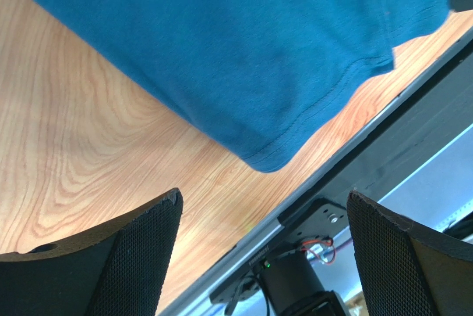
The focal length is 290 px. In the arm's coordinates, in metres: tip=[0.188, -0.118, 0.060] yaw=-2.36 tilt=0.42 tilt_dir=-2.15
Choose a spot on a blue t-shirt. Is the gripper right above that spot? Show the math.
Blue t-shirt: at (255, 66)
Where the gripper would land: (239, 151)
Offset right in the picture: about 0.016 m
Offset up in the picture: about 0.047 m
Picture right, in the arm's axes = (cos(yaw), sin(yaw)) = (cos(-2.36), sin(-2.36)) = (-0.710, -0.704)
Picture up, in the arm's axes = (-sin(yaw), cos(yaw)) = (0.704, -0.710)
Move = offset right * picture right + offset up * picture up = 0.016 * (-0.710, -0.704) + 0.047 * (0.704, -0.710) = (0.022, -0.045) m
Goal = tip + move = (0.188, -0.118) + (0.022, -0.045) = (0.210, -0.163) m
Length of the move = sqrt(0.022^2 + (-0.045)^2) = 0.050 m
Lined up (within 0.02 m)? 0.050 >= 0.02, so no
